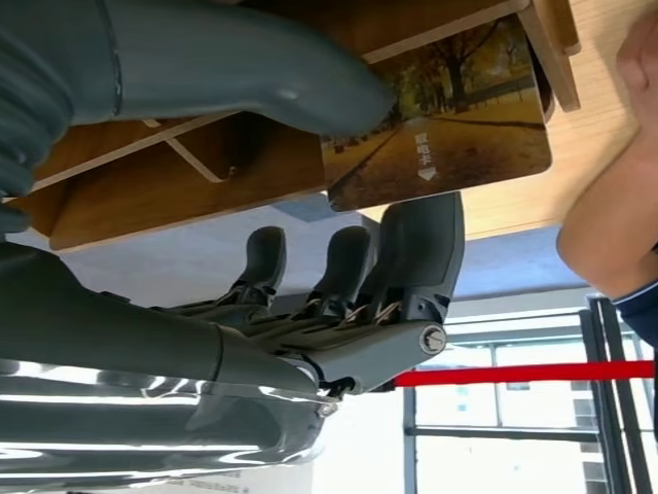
Which of pixel (x=247, y=184) or the card at (x=436, y=124) is the shorter distance from the camera?
the card at (x=436, y=124)
How far away from the viewer does pixel (x=129, y=189) sit?
approximately 6.8 in
Estimate the distance from the camera to pixel (x=152, y=222).
approximately 6.4 in
What's the camera depth reading for pixel (x=113, y=225)?
approximately 6.8 in
